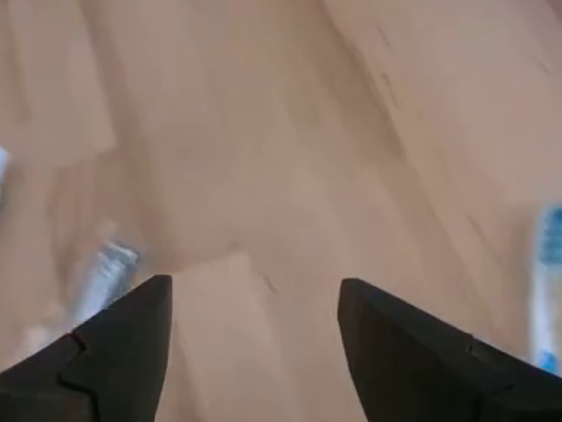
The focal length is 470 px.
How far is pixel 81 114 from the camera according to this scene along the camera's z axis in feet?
0.844

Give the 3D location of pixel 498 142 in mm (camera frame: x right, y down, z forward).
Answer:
(107, -34, 250)

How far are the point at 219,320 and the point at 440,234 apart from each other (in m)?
0.111

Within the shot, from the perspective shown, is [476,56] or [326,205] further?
[476,56]

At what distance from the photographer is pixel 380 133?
9.92 inches

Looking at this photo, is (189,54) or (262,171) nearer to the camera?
(262,171)

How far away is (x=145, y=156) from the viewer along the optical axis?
0.813 feet

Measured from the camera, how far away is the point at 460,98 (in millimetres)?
259

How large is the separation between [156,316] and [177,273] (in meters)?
0.143

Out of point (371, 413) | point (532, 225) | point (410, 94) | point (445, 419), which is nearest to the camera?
point (445, 419)

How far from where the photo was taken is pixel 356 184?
0.242 metres

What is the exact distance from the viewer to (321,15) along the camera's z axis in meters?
0.280

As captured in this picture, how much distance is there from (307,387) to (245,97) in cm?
15.2

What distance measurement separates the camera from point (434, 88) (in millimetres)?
262

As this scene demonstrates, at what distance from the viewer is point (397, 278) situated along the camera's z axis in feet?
0.739

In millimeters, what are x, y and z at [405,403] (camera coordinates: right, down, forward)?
(20, 31, 80)

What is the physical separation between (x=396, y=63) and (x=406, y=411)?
0.732 ft

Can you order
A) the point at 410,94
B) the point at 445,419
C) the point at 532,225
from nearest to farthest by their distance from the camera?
1. the point at 445,419
2. the point at 532,225
3. the point at 410,94

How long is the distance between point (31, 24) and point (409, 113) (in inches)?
9.22

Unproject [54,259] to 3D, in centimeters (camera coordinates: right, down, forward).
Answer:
(-11.4, 2.4, 22.7)

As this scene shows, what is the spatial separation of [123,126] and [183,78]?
0.044 metres

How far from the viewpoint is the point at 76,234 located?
23.2cm
